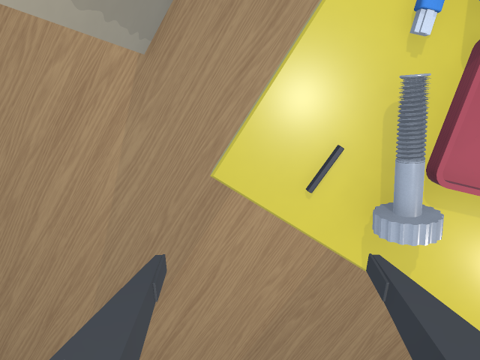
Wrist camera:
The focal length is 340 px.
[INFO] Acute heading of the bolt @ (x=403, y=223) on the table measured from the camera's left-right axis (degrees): 86
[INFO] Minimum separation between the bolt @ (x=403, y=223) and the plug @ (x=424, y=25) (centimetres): 2.8
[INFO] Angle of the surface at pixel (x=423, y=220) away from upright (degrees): 0
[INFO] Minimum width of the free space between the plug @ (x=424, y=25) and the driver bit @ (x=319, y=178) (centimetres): 9.2
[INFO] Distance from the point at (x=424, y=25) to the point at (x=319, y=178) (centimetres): 12.8
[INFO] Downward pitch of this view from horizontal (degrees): 75
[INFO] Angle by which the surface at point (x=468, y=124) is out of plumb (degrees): 90
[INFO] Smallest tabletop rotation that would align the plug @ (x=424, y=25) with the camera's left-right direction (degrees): 79
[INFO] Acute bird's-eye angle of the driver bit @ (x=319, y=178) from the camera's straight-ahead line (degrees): 31
